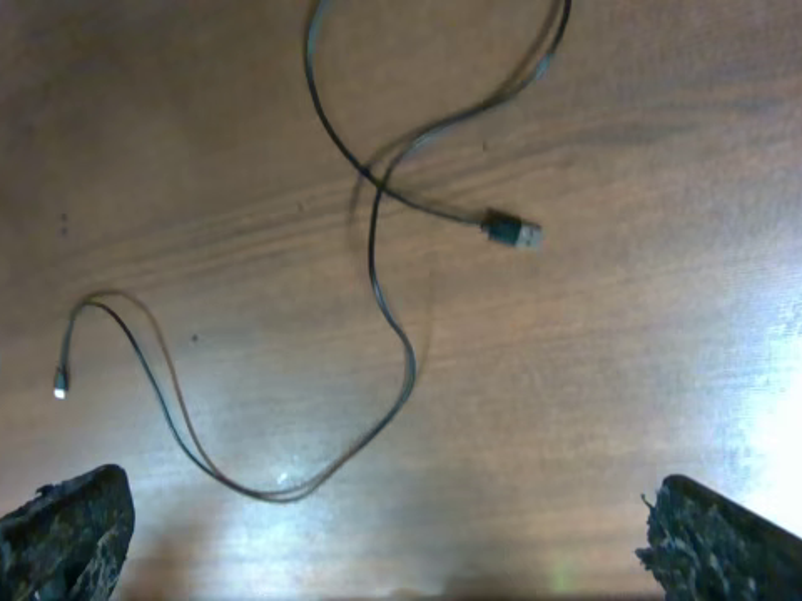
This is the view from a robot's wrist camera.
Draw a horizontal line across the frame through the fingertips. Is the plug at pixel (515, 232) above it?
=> yes
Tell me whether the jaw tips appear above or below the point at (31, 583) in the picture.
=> above
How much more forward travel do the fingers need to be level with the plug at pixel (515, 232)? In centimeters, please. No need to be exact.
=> roughly 23 centimeters
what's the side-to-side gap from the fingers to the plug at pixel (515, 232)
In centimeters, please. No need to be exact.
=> 7 centimeters right
